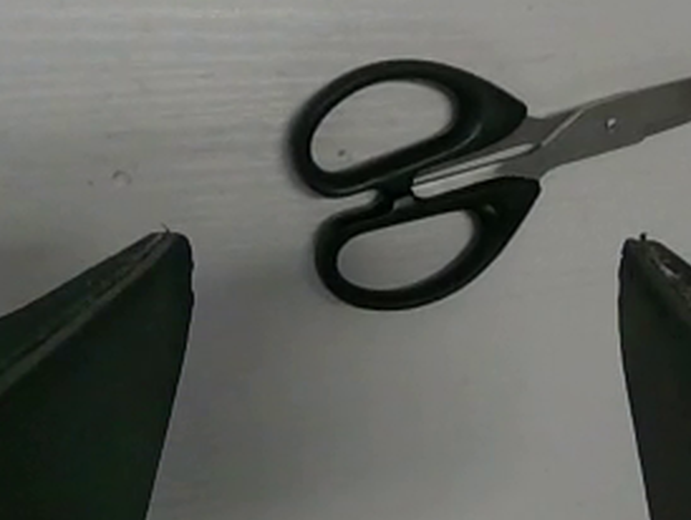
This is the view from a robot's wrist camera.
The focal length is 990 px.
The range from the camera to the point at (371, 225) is 25.1 cm.
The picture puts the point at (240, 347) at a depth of 25.9 cm.
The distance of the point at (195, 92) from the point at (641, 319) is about 13.8 cm.
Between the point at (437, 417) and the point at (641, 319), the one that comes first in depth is the point at (641, 319).
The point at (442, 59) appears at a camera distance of 24.7 cm.
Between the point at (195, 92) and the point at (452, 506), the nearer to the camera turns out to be the point at (195, 92).
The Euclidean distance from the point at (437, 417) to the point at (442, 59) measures 10.0 cm.
